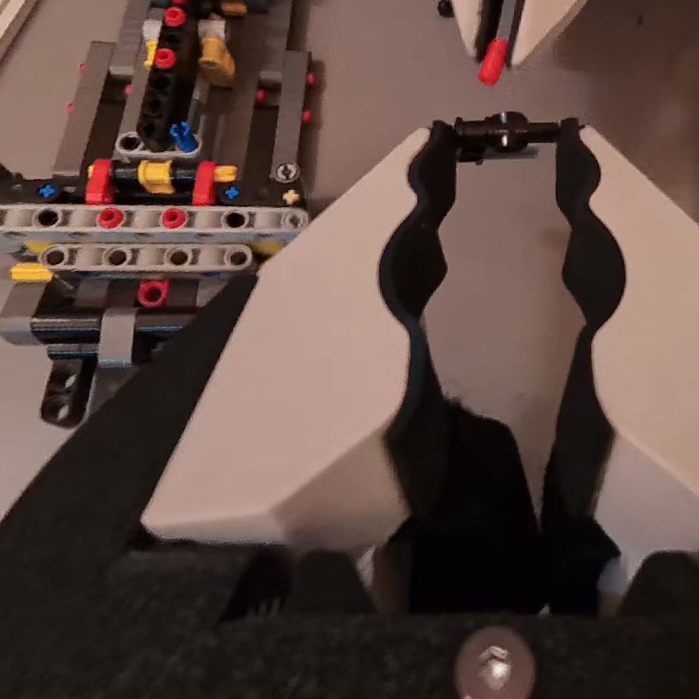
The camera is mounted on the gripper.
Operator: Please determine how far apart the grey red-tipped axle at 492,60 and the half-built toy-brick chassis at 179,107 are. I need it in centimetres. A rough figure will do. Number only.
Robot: 11
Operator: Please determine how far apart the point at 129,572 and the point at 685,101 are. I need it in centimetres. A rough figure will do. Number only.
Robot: 22
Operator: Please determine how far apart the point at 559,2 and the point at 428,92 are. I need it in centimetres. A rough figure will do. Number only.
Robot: 10
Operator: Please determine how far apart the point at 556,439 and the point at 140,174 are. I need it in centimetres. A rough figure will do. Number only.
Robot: 14
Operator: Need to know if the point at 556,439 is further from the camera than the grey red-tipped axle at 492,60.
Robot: yes
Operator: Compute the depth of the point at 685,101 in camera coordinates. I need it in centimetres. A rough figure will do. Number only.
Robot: 21
